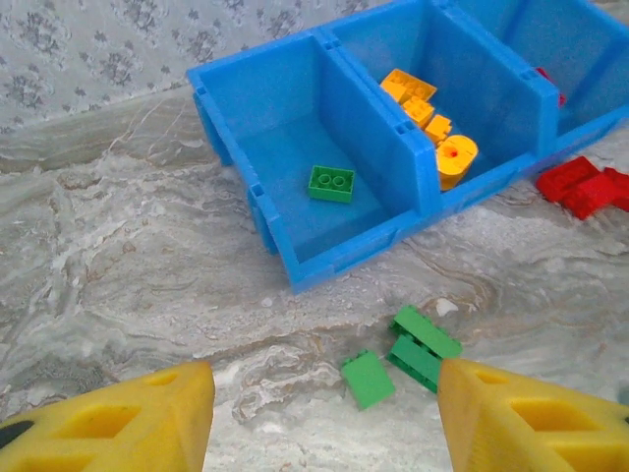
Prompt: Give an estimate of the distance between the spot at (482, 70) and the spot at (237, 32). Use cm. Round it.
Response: approx 33 cm

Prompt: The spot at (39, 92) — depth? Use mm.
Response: 495 mm from the camera.

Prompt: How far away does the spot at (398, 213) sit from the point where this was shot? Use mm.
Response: Looks like 414 mm.

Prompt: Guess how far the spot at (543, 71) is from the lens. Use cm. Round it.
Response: Maybe 51 cm.

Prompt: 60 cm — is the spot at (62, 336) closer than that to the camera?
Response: yep

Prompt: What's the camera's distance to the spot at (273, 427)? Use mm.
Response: Roughly 337 mm.

